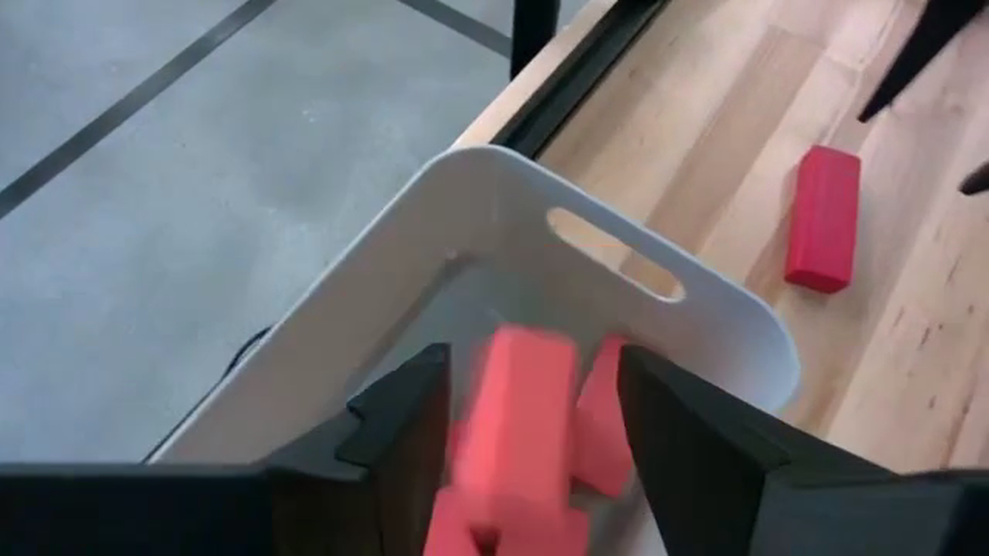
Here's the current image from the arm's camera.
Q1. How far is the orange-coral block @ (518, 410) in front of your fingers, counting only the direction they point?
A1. 62 mm.

